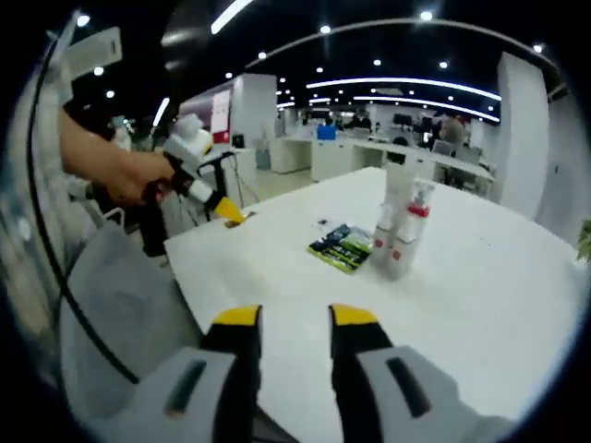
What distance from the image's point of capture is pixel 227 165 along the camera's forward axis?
187.6 cm

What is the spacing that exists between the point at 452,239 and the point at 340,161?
247.6 centimetres

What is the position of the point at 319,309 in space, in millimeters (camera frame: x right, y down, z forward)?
(36, 132, 264)

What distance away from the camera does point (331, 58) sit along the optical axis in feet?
10.243

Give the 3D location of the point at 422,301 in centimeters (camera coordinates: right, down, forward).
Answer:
(20.6, 13.2, 24.6)

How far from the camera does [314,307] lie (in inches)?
10.52

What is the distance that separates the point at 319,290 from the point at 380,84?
6.126 m

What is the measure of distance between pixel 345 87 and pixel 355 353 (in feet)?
20.598

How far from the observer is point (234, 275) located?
1.100 feet

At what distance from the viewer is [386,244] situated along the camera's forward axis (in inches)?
12.02

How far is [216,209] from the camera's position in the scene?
276mm

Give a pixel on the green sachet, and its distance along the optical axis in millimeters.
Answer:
[345, 246], 392 millimeters

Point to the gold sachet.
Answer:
(231,222)

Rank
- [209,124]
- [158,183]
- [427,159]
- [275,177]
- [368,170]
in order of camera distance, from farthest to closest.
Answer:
[275,177] → [427,159] → [368,170] → [209,124] → [158,183]

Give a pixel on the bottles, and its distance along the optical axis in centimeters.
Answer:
[401,235], 27.2 centimeters

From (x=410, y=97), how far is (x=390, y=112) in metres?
0.832

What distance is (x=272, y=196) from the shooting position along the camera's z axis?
2673 mm

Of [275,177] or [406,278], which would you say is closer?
[406,278]

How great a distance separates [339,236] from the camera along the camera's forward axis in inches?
16.89

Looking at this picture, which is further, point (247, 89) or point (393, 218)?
point (247, 89)
